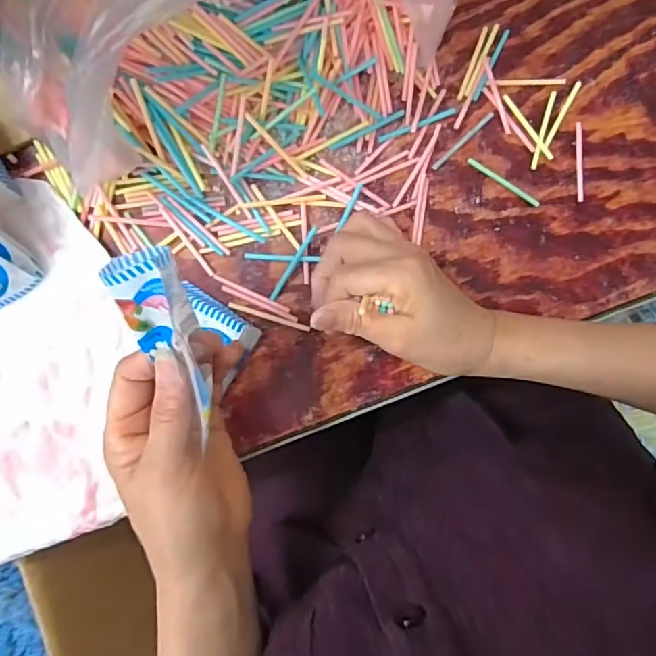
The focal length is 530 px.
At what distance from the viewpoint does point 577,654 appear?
0.213 metres

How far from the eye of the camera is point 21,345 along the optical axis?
0.404m

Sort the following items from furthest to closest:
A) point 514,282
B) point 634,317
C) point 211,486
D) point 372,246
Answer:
point 634,317 → point 514,282 → point 372,246 → point 211,486

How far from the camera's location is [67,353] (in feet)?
1.323

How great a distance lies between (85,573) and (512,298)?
38.7 cm

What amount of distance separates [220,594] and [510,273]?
27.6 centimetres

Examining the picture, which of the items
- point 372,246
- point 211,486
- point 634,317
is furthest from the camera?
point 634,317

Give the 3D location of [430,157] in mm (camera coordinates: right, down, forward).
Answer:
(78, -131, 379)

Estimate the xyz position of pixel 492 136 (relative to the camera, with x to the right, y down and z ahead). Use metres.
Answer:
(0.126, -0.147, 0.377)

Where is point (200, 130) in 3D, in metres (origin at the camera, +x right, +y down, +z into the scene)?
(-0.093, -0.147, 0.376)

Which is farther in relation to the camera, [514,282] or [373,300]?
[514,282]

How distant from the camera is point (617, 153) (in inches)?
14.75

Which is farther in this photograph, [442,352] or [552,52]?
[552,52]

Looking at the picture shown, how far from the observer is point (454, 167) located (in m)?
0.382

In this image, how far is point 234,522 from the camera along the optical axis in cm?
31.5

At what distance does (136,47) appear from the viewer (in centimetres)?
34.3

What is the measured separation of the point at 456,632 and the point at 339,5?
1.227 feet

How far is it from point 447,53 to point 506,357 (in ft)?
0.771

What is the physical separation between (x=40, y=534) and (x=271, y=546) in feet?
0.533

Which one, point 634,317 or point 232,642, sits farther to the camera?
point 634,317

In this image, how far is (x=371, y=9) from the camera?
345mm

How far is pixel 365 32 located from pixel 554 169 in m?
0.175

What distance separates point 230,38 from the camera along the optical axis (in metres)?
0.350
